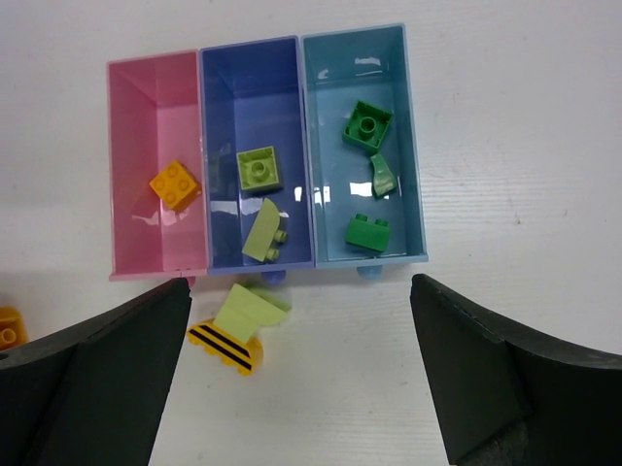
The camera is separated from the pink bin near 158,243 by 34.1 centimetres.
The estimated depth of the light blue bin near 362,63 from the camera is 31.0 centimetres.
Width-wise, the yellow brick comes in at 3.3 centimetres.
